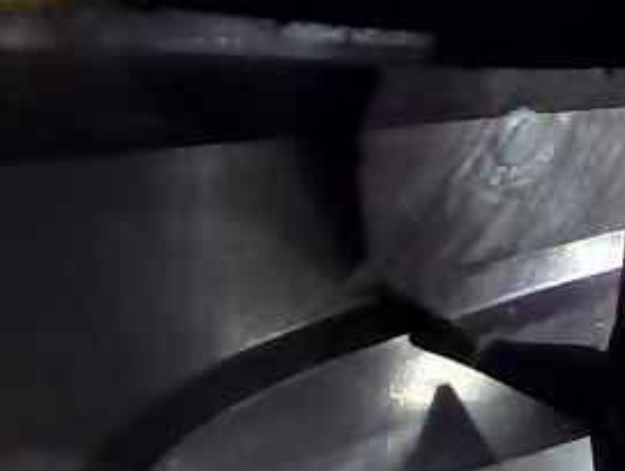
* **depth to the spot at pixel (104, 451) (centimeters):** 8.5
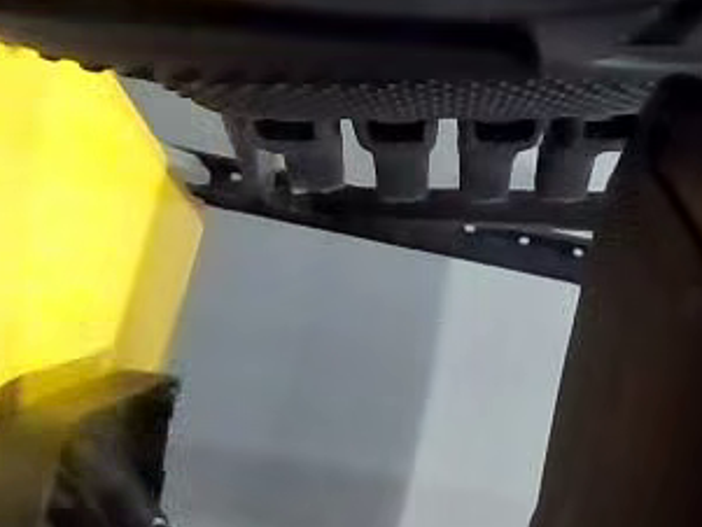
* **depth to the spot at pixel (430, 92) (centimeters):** 7.1
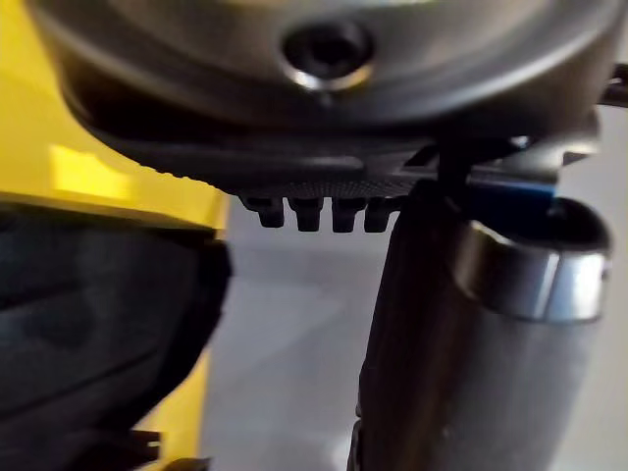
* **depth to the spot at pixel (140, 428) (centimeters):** 22.4
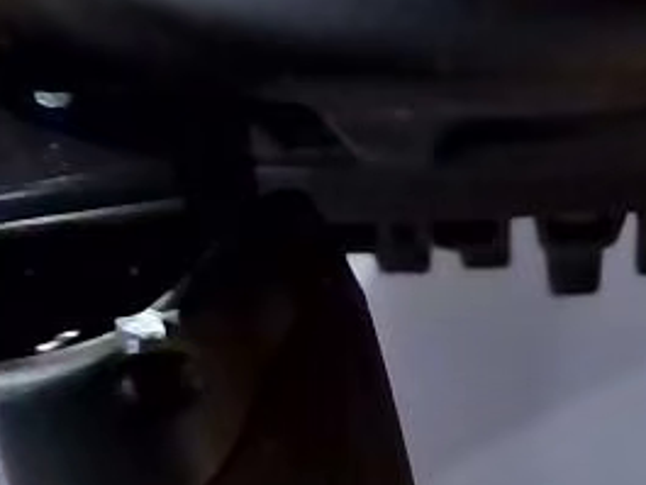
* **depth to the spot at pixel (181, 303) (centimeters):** 5.9
